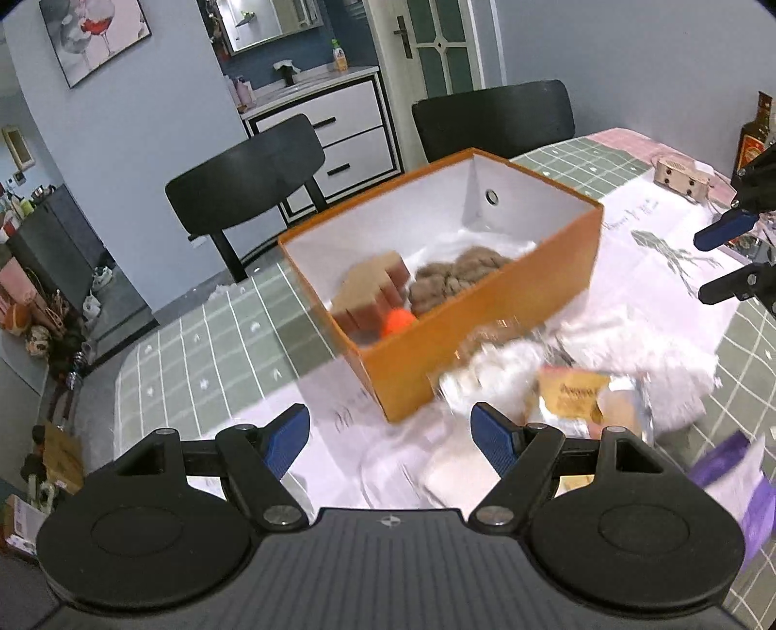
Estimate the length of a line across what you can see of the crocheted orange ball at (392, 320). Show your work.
Actual size ≈ 3.3 cm
Endpoints: (382, 326), (411, 312)
Size in pixels = √((411 − 382)² + (326 − 312)²) = 32 px
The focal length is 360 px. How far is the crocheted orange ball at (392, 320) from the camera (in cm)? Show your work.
Depth = focal length × actual size ÷ size in pixels = 360 × 3.3 ÷ 32 = 37.1 cm
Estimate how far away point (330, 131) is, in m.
1.756
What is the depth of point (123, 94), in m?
1.033
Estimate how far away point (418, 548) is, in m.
0.052
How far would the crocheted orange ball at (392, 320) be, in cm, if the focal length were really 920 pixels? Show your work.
Depth = focal length × actual size ÷ size in pixels = 920 × 3.3 ÷ 32 = 94.9 cm
